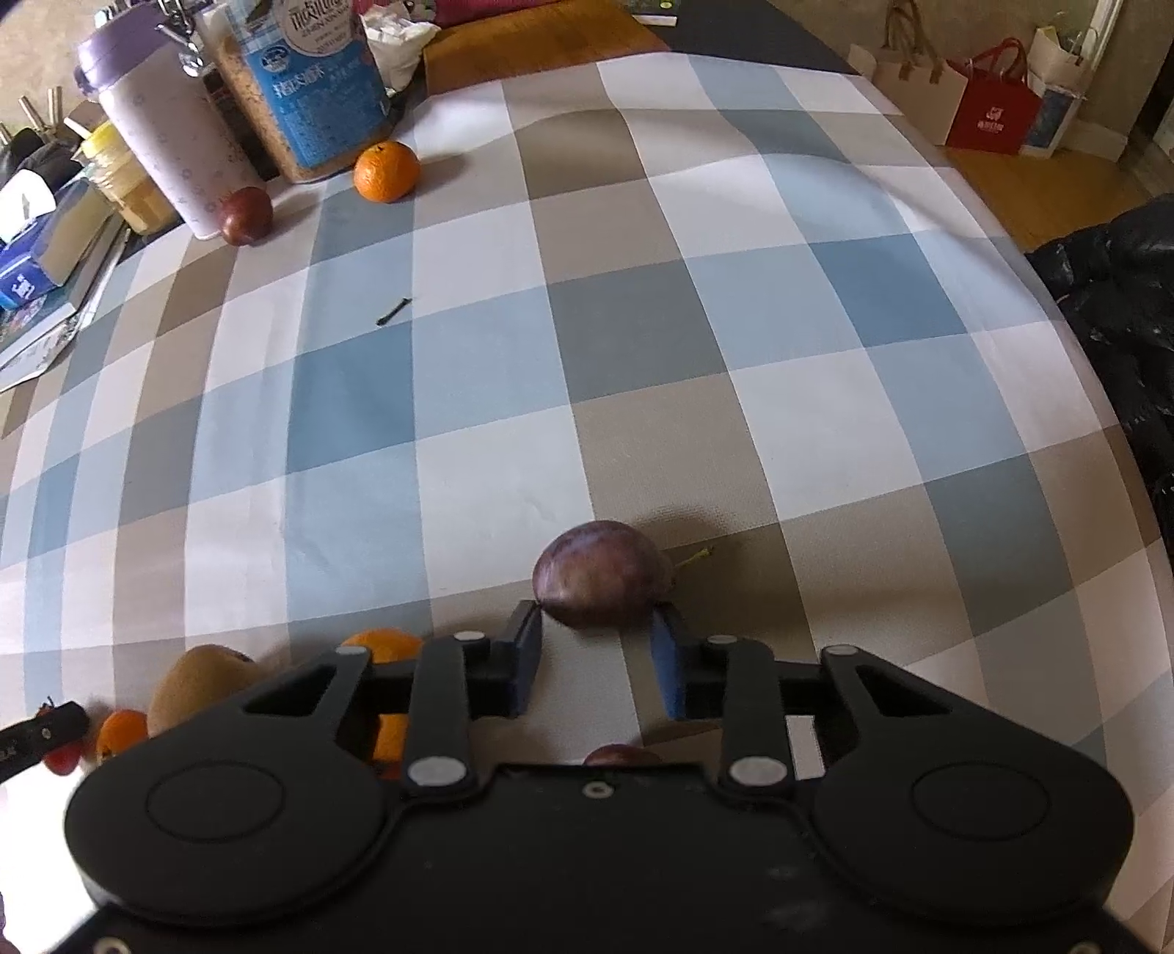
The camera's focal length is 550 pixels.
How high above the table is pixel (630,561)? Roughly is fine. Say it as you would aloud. five centimetres
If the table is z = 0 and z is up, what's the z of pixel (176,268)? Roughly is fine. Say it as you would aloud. zero centimetres
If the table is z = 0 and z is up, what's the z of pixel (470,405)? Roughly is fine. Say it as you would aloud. zero centimetres
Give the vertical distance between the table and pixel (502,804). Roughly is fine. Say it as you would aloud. thirteen centimetres
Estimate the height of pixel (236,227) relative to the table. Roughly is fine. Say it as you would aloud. two centimetres
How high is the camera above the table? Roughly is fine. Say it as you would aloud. nineteen centimetres
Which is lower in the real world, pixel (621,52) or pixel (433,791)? pixel (621,52)
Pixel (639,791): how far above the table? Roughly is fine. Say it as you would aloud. twelve centimetres
